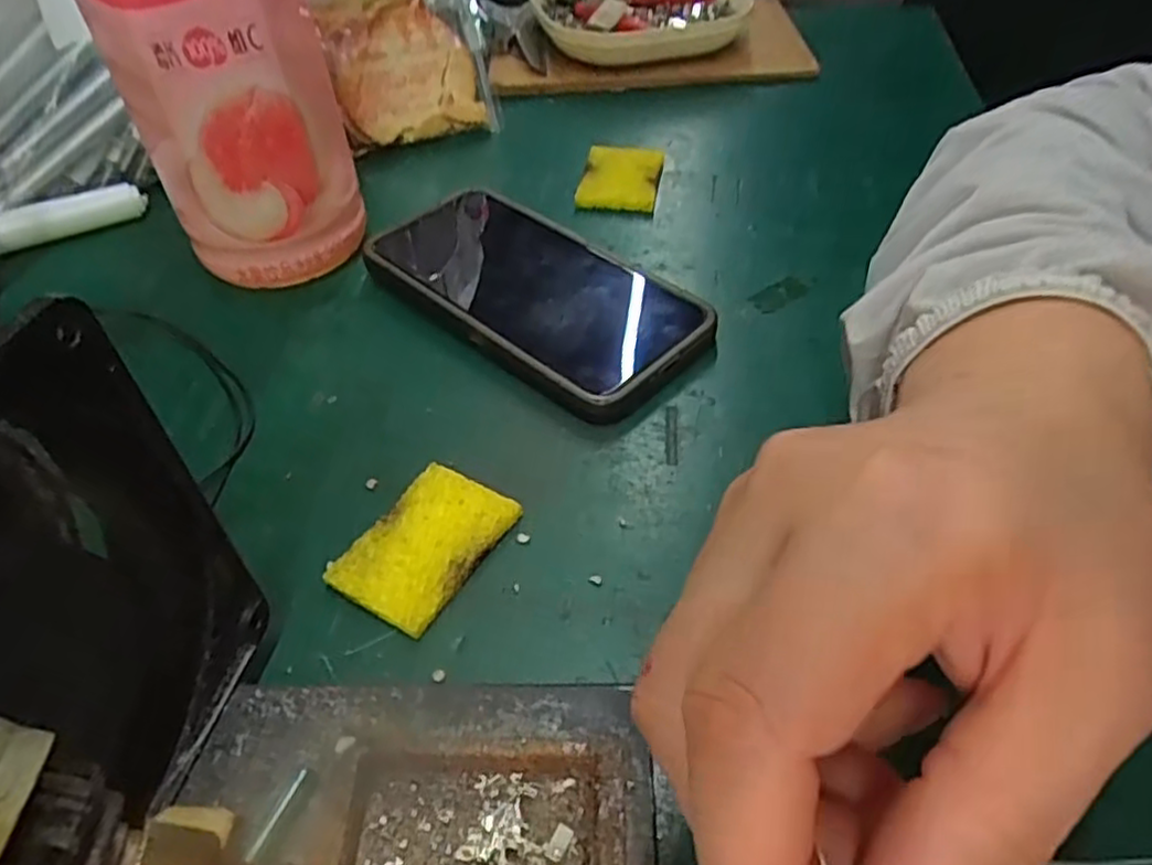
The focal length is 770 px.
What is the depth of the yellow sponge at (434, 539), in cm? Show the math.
Edge pixels: (474, 480), (365, 609)
True size ≈ 5.6 cm
Apparent size = √((474 - 365)² + (609 - 480)²) = 169 px
Distance = focal length · true size / apparent size = 770 · 5.6 / 169 = 25.5 cm
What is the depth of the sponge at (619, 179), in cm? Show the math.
Edge pixels: (576, 187), (658, 187)
True size ≈ 4.3 cm
Apparent size = 658 - 576 = 82 px
Distance = focal length · true size / apparent size = 770 · 4.3 / 82 = 40.4 cm
